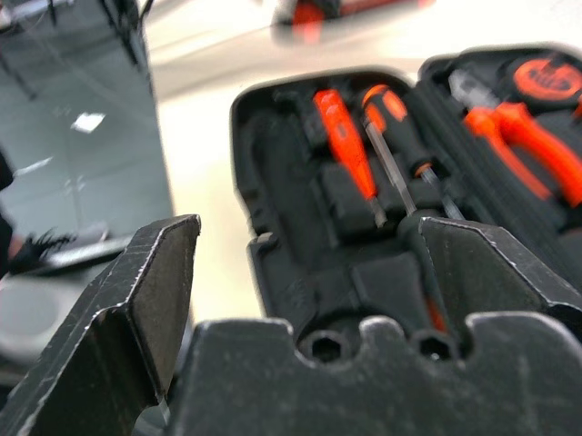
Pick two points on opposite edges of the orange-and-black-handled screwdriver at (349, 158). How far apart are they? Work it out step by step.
Real size ~ 1.8 cm
Edges: (341, 162), (364, 152)
Size in pixels = sqrt((364 - 341)**2 + (162 - 152)**2) = 25 px
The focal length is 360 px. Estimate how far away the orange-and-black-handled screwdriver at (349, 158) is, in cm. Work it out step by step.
Distance from the camera = focal length * real size / size in pixels = 360 * 1.8 / 25 = 25.9 cm
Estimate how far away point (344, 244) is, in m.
0.21
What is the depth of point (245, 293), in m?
0.20
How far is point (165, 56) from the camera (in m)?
0.36
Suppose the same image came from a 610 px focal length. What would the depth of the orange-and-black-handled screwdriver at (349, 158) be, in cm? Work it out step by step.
Distance from the camera = focal length * real size / size in pixels = 610 * 1.8 / 25 = 43.9 cm
